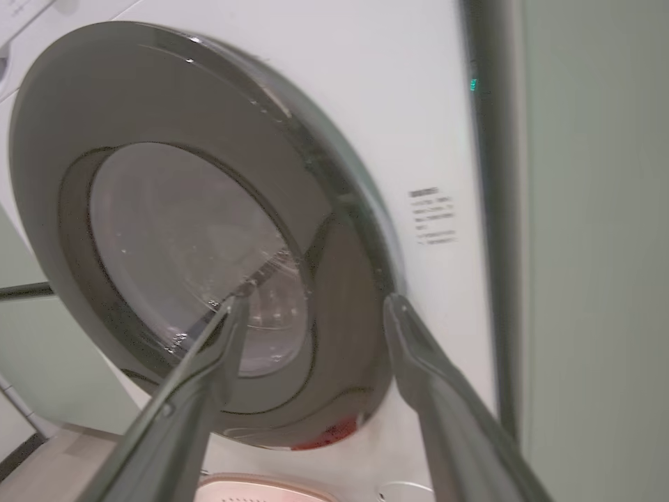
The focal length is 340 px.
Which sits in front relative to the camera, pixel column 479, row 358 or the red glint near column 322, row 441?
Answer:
Pixel column 479, row 358, it seems.
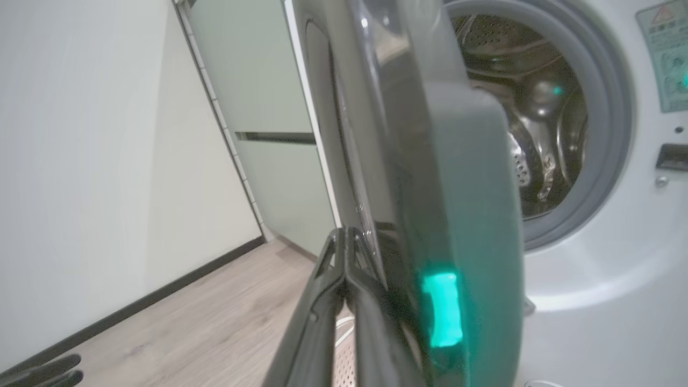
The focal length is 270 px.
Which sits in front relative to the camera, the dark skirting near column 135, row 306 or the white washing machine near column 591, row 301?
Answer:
The white washing machine, it seems.
